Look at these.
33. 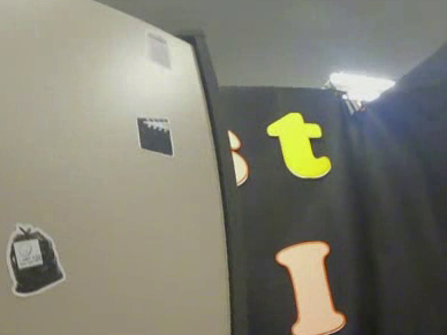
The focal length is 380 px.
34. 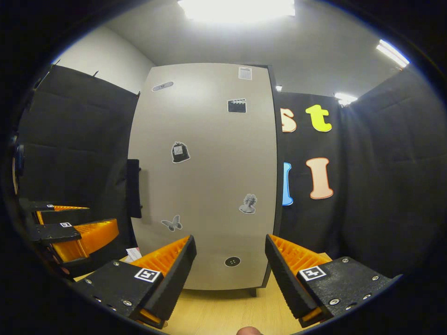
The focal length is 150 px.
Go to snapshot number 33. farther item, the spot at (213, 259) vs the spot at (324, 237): spot at (324, 237)
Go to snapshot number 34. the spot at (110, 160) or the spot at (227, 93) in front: spot at (227, 93)
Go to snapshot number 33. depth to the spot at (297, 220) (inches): 42
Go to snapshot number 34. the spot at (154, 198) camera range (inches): 12
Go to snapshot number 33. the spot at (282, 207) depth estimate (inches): 42
